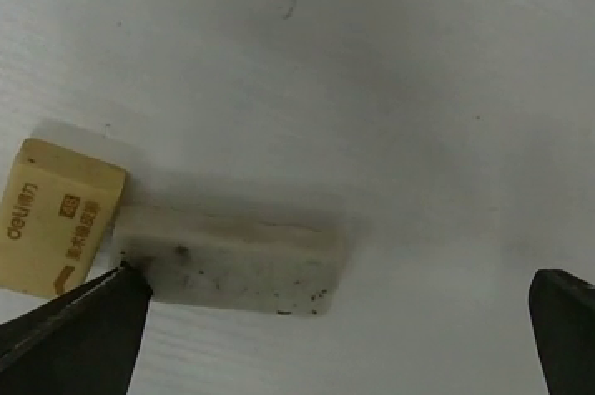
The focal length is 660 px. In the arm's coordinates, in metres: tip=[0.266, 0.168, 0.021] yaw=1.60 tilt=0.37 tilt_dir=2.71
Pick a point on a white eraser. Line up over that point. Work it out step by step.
White eraser: pixel (248, 261)
Where the gripper would land: (326, 255)
Offset right in the image: about -0.019 m
Offset up in the image: about 0.002 m
Image right, in the arm's axes = (cos(yaw), sin(yaw)) = (cos(1.60), sin(1.60)) = (-0.029, 1.000)
Image up, in the arm's axes = (-sin(yaw), cos(yaw)) = (-1.000, -0.029)
Move = offset right * image right + offset up * image up = -0.019 * (-0.029, 1.000) + 0.002 * (-1.000, -0.029) = (-0.001, -0.019) m
Target = tip + move = (0.266, 0.168) + (-0.001, -0.019) = (0.265, 0.149) m
Distance to move = sqrt((-0.001)^2 + (-0.019)^2) = 0.019 m
Lined up to begin with (within 0.02 m)? 0.019 < 0.02, so yes
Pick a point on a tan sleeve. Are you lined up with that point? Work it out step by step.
Tan sleeve: pixel (59, 218)
Where the gripper would land: (326, 255)
Offset right in the image: about -0.057 m
Offset up in the image: about 0.020 m
Image right, in the arm's axes = (cos(yaw), sin(yaw)) = (cos(1.60), sin(1.60)) = (-0.029, 1.000)
Image up, in the arm's axes = (-sin(yaw), cos(yaw)) = (-1.000, -0.029)
Move = offset right * image right + offset up * image up = -0.057 * (-0.029, 1.000) + 0.020 * (-1.000, -0.029) = (-0.018, -0.058) m
Target = tip + move = (0.266, 0.168) + (-0.018, -0.058) = (0.248, 0.110) m
Distance to move = sqrt((-0.018)^2 + (-0.058)^2) = 0.061 m
Lined up (within 0.02 m)? 0.061 >= 0.02, so no
